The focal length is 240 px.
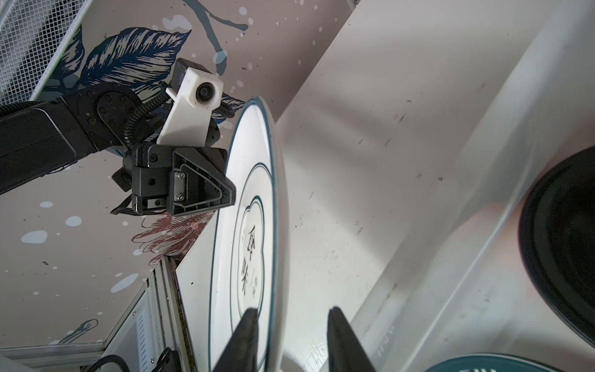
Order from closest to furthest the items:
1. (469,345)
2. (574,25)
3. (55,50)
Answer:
(574,25) < (469,345) < (55,50)

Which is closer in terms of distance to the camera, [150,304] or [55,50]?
[55,50]

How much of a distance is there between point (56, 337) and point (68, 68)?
0.575m

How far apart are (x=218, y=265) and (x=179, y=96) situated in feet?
0.527

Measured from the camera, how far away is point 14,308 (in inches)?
18.89

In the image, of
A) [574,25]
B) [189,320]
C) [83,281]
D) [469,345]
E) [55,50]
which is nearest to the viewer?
[574,25]

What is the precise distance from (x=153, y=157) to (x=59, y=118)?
4.38 inches

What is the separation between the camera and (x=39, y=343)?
21.41 inches

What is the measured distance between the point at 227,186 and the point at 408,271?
15.4 centimetres

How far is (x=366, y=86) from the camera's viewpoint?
391mm

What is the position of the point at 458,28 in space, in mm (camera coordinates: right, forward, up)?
(217, 326, 199)

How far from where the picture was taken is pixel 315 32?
20.75 inches

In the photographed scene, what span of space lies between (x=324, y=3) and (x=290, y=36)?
98 mm

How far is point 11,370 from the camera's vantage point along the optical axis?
0.255m

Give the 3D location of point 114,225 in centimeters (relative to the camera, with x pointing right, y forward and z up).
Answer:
(-38.6, 50.5, -7.8)

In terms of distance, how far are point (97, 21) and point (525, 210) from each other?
1.830ft

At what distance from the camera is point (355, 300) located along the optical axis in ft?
0.943

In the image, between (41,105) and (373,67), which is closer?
(41,105)

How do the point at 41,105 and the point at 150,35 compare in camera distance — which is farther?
the point at 150,35

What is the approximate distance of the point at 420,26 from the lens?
1.203 feet

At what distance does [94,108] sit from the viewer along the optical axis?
25.1 centimetres

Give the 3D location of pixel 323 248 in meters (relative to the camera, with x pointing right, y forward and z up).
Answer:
(0.035, 0.338, -0.080)

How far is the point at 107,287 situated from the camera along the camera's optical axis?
56.5 cm
